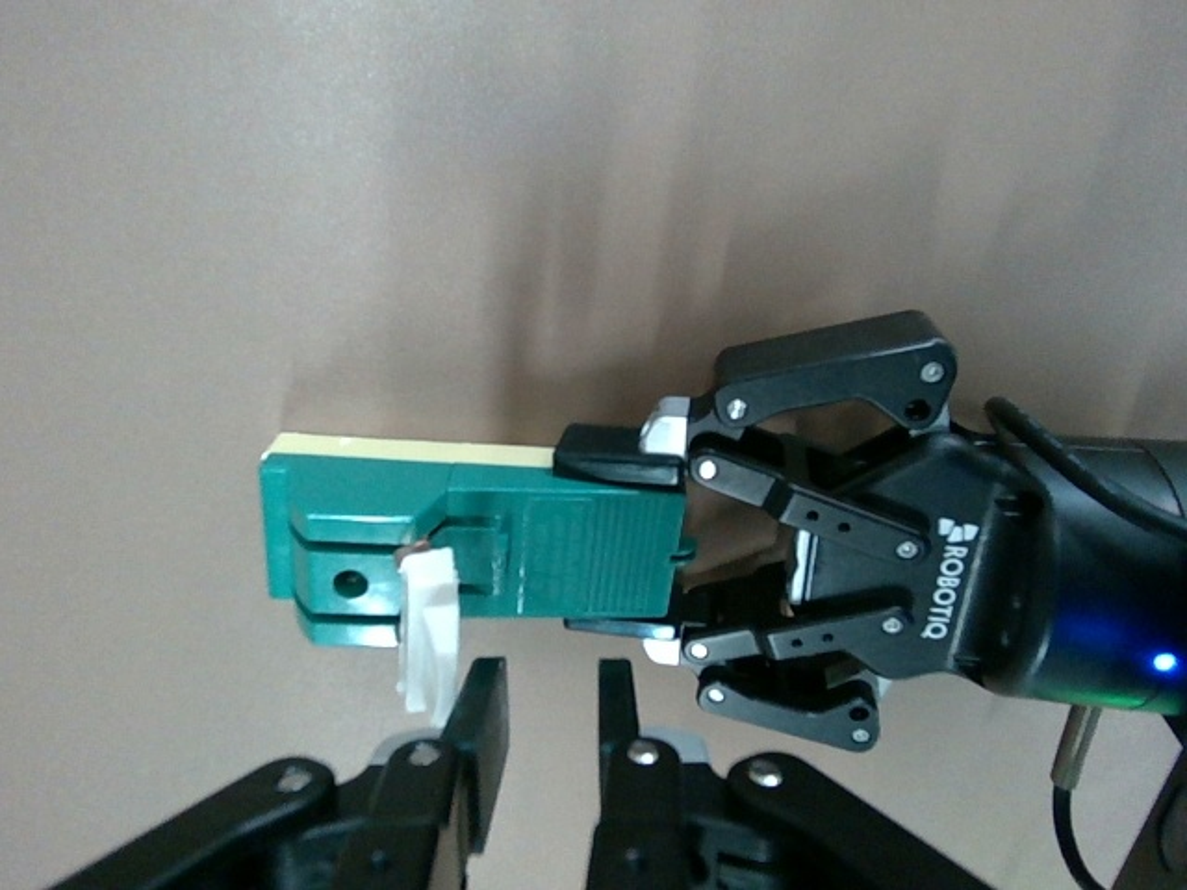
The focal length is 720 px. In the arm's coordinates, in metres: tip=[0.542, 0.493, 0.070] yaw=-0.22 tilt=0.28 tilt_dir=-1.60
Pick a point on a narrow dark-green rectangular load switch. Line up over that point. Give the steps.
Narrow dark-green rectangular load switch: pixel (546, 546)
Going straight down, the gripper lands at: (549, 589)
Gap right in the image ≈ -0.001 m
Gap up in the image ≈ 0.014 m
Image right, in the arm's axes = (cos(yaw), sin(yaw)) = (cos(-0.22), sin(-0.22)) = (0.976, -0.218)
Image up, in the arm's axes = (-sin(yaw), cos(yaw)) = (0.218, 0.976)
Move = gap right · image right + gap up · image up = -0.001 · (0.976, -0.218) + 0.014 · (0.218, 0.976) = (0.002, 0.014) m
Target = tip + move = (0.542, 0.493) + (0.002, 0.014) = (0.544, 0.507) m
Distance to move = √(0.002² + 0.014²) = 0.014 m
Already lined up (within 0.02 m)? 0.014 < 0.02, so yes
